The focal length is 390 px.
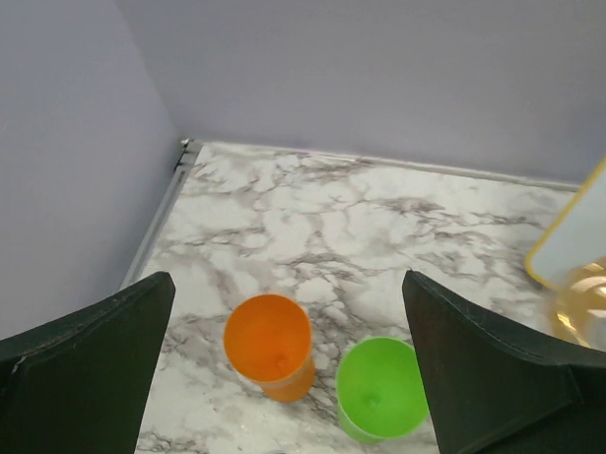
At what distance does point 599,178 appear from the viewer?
1.498 ft

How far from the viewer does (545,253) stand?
504 millimetres

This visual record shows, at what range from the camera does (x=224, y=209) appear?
2.098 feet

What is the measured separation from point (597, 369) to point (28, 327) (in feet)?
1.805

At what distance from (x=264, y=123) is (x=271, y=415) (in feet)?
1.508

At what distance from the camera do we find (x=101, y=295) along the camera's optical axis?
57.4 centimetres

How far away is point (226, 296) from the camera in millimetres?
555

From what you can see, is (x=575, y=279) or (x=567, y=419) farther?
(x=575, y=279)

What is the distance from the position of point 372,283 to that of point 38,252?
1.403 ft

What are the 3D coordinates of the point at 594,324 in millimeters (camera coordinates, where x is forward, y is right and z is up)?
(168, 130, -43)

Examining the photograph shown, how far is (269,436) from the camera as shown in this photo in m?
0.457

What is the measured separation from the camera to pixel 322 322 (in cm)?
52.7

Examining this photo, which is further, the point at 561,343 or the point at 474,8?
the point at 474,8

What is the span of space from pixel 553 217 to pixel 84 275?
2.295 ft

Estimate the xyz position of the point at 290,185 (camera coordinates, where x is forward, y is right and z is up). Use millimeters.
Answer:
(657, -22, 70)

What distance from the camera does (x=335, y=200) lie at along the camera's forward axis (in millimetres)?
634

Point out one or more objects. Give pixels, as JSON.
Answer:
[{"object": "orange wine glass", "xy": [270, 347]}, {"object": "green wine glass", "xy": [381, 386]}]

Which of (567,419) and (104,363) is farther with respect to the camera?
(104,363)
